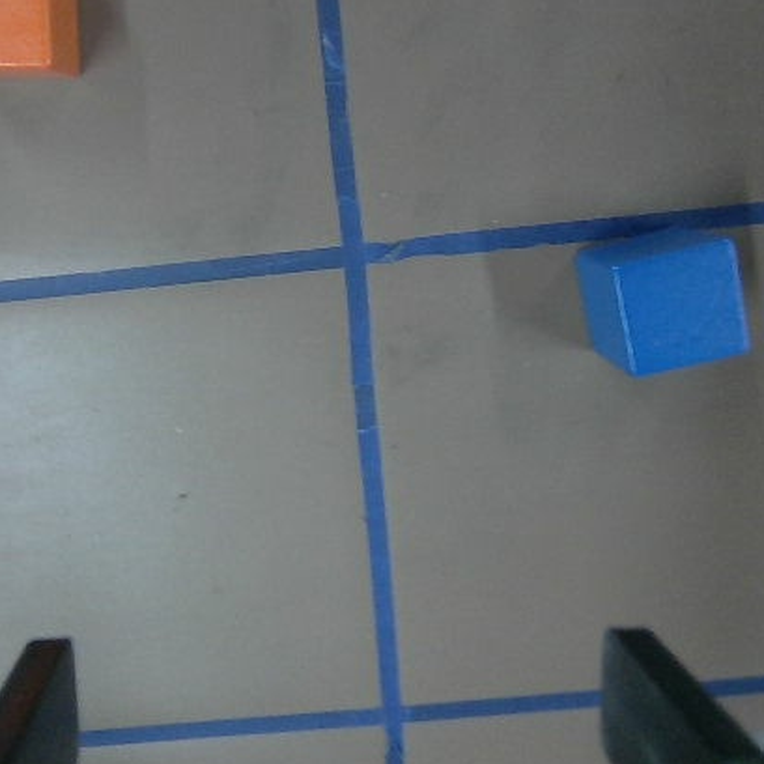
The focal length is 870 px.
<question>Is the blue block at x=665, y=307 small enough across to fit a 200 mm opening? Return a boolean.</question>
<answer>True</answer>
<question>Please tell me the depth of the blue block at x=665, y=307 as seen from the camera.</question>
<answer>Roughly 13.8 in.</answer>
